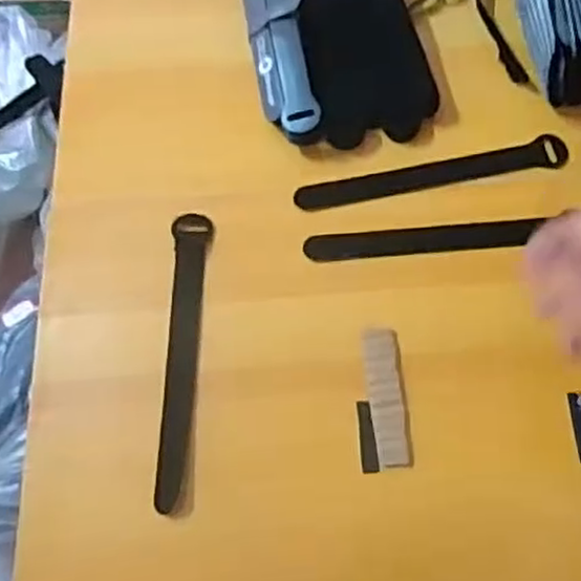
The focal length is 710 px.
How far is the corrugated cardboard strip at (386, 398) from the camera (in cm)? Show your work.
Opposite edges: (376, 328), (395, 467)
Actual size: about 9.0 cm
Size in the image = sqrt((395 - 376)^2 + (467 - 328)^2) = 140 px
Distance from the camera = focal length * actual size / size in the image = 710 * 9.0 / 140 = 45.6 cm
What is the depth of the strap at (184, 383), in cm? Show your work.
Opposite edges: (194, 214), (173, 514)
Actual size: about 19.5 cm
Size in the image = sqrt((194 - 173)^2 + (514 - 214)^2) = 301 px
Distance from the camera = focal length * actual size / size in the image = 710 * 19.5 / 301 = 46.0 cm
